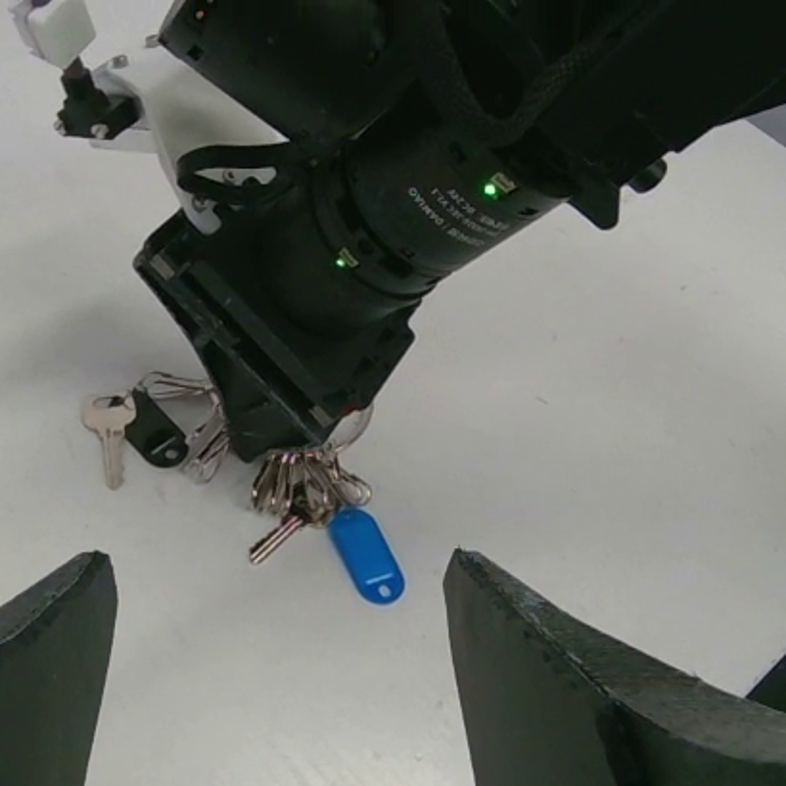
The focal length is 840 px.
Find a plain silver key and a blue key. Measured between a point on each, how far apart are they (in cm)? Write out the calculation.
Plain silver key: pixel (112, 411), depth ~ 39.6 cm
Blue key: pixel (353, 528), depth ~ 37.6 cm
Difference in the image plane ~ 12.6 cm
Depth difference = 39.6 - 37.6 = 2.0 cm
Total distance = sqrt(difference in the image plane**2 + depth difference**2) = sqrt(12.6**2 + 2.0**2) = 12.8 cm
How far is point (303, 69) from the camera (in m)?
0.22
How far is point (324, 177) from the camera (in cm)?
25.5
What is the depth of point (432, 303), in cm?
47.8
